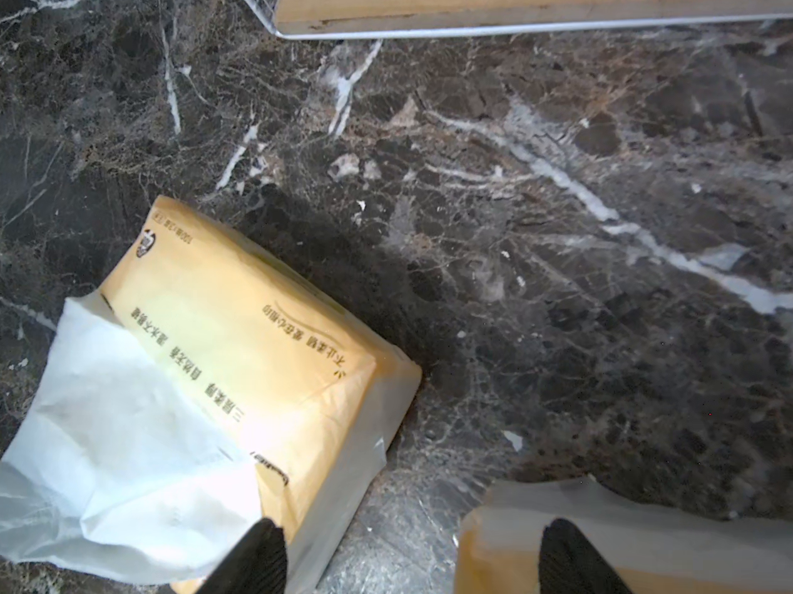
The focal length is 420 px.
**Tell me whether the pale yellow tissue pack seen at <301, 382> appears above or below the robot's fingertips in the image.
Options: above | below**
above

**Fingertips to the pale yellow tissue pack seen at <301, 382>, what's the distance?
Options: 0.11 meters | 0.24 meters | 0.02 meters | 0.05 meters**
0.05 meters

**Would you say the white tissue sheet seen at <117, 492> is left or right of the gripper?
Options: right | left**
left

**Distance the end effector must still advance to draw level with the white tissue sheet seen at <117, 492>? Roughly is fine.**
0.03 meters

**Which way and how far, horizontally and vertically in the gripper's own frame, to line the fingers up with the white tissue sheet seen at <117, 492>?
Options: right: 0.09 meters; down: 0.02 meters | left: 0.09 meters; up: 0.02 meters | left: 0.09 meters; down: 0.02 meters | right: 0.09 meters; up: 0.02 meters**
left: 0.09 meters; down: 0.02 meters

